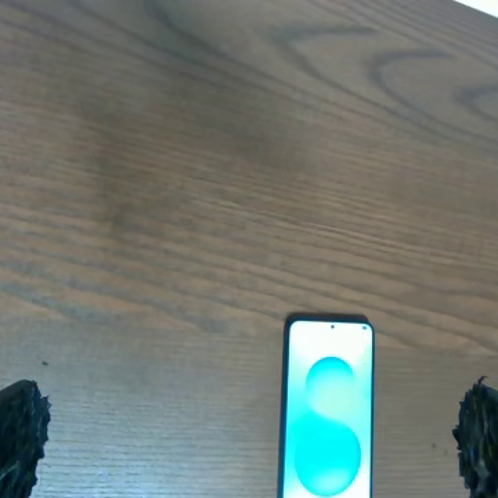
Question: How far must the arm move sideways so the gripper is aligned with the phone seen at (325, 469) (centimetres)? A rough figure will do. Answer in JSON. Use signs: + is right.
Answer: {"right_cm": 5}

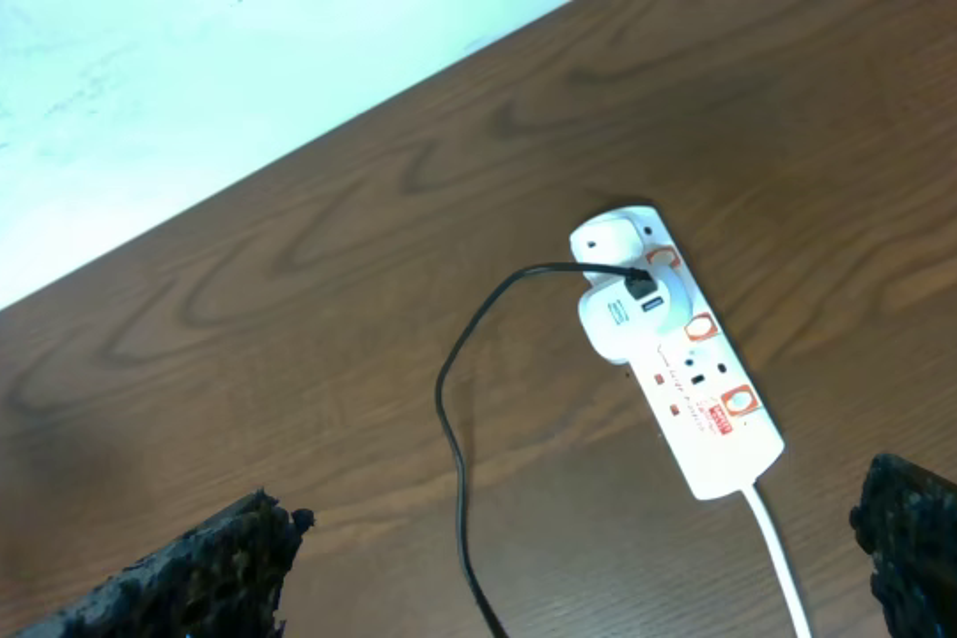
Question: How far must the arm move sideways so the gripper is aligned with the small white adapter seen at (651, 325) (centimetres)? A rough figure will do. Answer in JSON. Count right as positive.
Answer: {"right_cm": 6}

